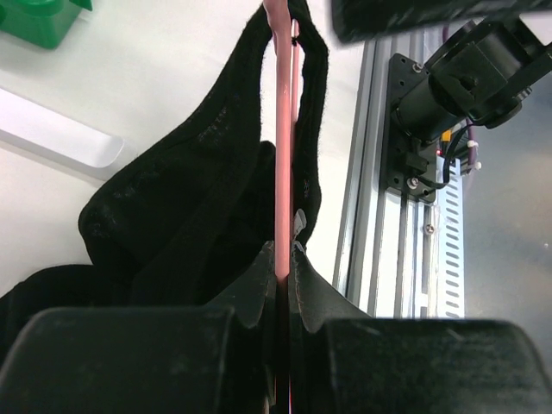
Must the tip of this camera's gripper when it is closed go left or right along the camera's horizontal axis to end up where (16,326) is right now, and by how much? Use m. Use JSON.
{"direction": "left", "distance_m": 0.150}

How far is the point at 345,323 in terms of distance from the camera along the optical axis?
3.3 cm

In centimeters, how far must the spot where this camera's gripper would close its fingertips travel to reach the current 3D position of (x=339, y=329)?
11.7

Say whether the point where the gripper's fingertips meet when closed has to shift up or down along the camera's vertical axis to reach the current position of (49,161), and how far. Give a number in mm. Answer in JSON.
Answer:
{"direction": "up", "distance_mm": 53}

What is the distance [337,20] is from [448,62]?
28.3 cm

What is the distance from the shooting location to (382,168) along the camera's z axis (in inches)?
14.57

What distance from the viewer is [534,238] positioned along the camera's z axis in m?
0.435

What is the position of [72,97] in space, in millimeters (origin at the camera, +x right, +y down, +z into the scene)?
(-170, -90, 271)

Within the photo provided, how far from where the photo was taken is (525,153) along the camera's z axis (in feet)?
1.606

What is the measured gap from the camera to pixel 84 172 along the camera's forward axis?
25.3 cm

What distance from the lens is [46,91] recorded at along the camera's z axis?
0.265 metres

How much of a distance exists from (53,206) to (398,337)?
0.900 feet

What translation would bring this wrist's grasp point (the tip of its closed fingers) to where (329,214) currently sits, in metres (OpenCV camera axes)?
(0.048, -0.012, 0.184)

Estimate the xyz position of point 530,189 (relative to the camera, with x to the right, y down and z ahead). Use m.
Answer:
(0.351, -0.026, 0.466)

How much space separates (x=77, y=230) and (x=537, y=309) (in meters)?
0.492

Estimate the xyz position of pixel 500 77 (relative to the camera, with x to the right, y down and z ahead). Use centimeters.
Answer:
(18.1, -10.7, 27.4)

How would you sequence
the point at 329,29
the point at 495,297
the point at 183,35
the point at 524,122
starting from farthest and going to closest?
the point at 524,122 → the point at 329,29 → the point at 495,297 → the point at 183,35

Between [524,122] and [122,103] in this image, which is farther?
[524,122]

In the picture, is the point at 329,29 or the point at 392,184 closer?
the point at 392,184

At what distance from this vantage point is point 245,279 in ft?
0.329

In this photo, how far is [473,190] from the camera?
420 mm

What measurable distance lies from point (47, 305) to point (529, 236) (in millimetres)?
519

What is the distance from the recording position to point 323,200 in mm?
335

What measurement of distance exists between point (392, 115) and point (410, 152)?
50 millimetres

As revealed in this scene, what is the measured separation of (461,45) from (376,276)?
221 mm

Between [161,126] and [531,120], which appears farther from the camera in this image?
[531,120]

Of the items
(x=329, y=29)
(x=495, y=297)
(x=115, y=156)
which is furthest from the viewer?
(x=329, y=29)
